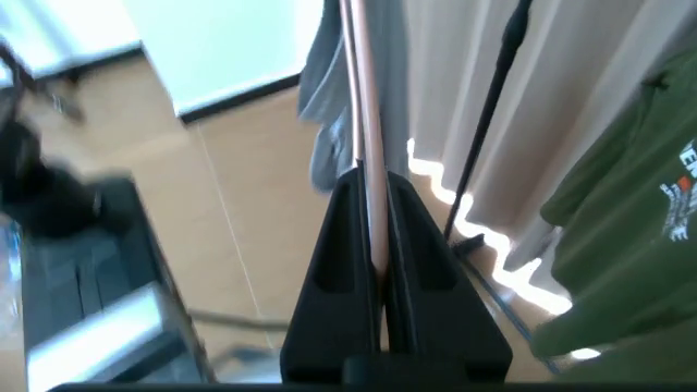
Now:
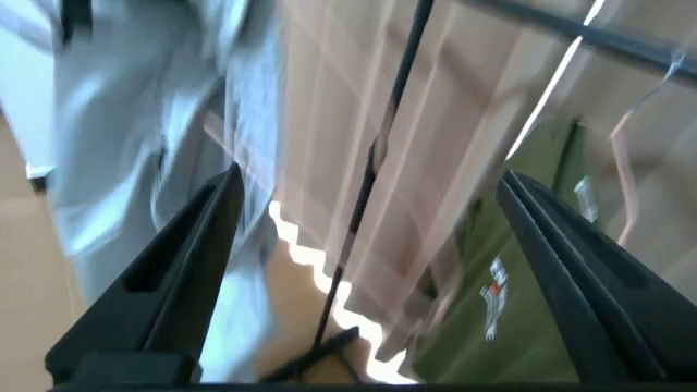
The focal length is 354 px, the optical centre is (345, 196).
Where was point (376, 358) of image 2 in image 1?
[503, 267]
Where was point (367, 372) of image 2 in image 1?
[494, 279]
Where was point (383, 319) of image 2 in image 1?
[511, 229]
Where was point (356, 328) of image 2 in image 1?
[481, 236]
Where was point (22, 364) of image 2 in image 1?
[202, 262]
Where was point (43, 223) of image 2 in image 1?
[192, 152]
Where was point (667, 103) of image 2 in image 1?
out of view
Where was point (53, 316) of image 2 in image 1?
[215, 227]
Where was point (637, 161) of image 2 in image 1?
out of view
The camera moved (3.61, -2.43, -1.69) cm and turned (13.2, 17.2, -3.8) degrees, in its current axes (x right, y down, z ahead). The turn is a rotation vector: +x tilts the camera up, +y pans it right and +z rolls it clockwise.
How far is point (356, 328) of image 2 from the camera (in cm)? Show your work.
In image 1: (481, 236)
Lens distortion: small
Corrected for the turn = (481, 236) rotated by (-13.2, -17.2, 3.8) degrees = (367, 323)
Parallax in x = 367 - 356 = 11 px
Pixels from centre = 367 - 345 = 22 px
Depth = (focal length × move right - pixels from centre × move ahead) / parallax = (354 × 3.61 - 22 × (-1.69)) / 11 = (1277.94 - (-37.18)) / 11 = 1315.12 / 11 = 119.6 cm
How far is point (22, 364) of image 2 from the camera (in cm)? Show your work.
In image 1: (202, 262)
Lens distortion: small
Corrected for the turn = (202, 262) rotated by (-13.2, -17.2, 3.8) degrees = (27, 360)
Parallax in x = 27 - 22 = 5 px, too small to triangulate
Depth ≈ 101.4 cm
